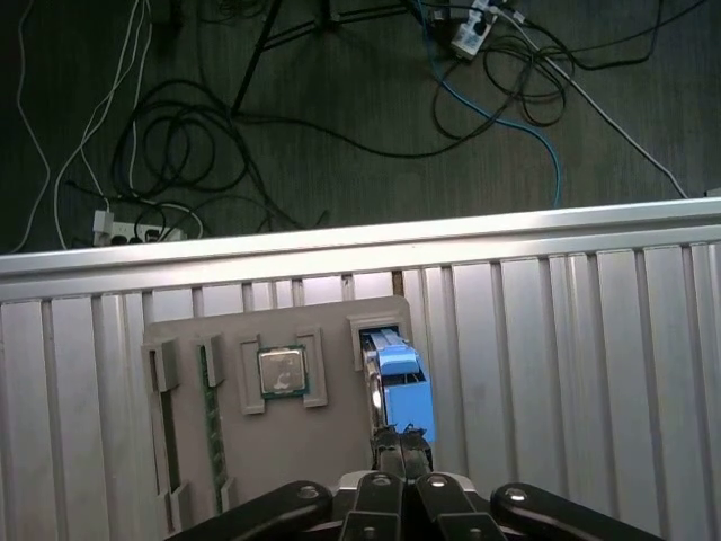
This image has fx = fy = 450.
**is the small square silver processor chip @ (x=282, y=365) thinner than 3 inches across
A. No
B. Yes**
B. Yes

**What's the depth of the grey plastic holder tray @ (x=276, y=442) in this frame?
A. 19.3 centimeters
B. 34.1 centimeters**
B. 34.1 centimeters

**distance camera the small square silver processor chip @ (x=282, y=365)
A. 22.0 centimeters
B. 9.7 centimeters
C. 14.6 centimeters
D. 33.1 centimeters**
D. 33.1 centimeters

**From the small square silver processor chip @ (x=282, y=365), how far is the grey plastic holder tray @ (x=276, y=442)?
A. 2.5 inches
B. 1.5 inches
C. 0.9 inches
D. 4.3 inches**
A. 2.5 inches

